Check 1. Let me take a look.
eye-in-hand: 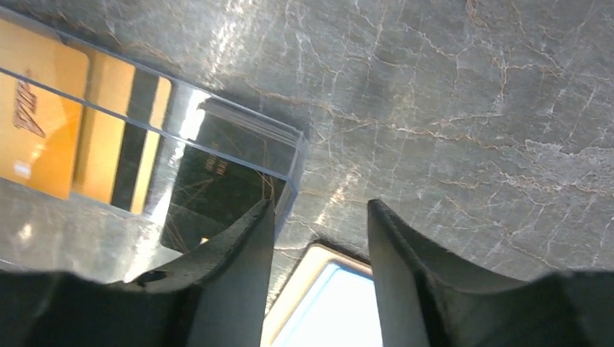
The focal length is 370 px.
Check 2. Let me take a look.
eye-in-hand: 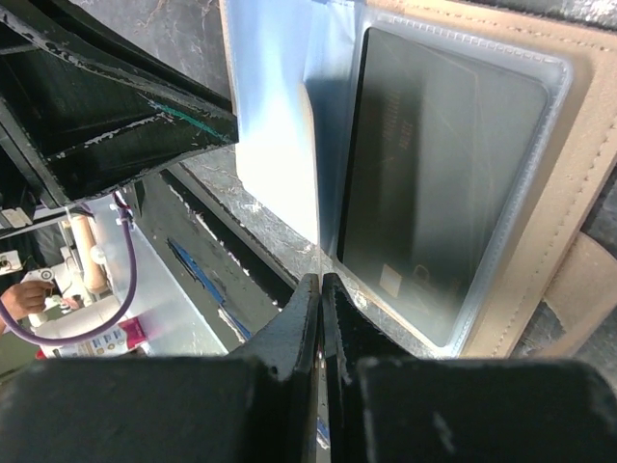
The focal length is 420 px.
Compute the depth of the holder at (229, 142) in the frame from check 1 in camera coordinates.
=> about 20.6 centimeters
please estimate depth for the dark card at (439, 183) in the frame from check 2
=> about 11.5 centimeters
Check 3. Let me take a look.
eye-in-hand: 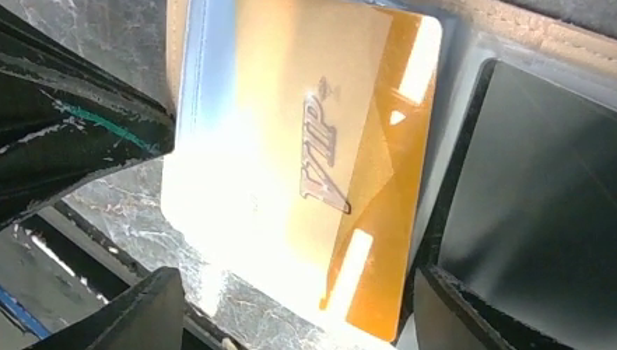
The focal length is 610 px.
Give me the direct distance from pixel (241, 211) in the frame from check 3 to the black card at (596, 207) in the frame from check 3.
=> about 9.5 centimeters
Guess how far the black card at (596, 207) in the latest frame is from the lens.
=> about 12.1 centimeters
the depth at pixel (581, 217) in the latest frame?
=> about 12.3 centimeters
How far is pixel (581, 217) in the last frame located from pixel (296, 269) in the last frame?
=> about 7.7 centimeters
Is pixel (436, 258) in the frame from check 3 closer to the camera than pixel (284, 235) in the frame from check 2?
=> yes
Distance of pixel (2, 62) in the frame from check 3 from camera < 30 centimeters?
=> yes
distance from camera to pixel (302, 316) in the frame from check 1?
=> about 24.9 centimeters
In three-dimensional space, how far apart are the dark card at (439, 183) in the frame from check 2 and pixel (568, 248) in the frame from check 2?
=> about 3.6 centimeters
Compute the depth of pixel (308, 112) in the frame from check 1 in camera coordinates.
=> about 19.4 centimeters
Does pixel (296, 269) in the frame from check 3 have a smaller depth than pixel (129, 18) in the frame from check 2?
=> yes
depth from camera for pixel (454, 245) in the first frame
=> about 22.0 centimeters
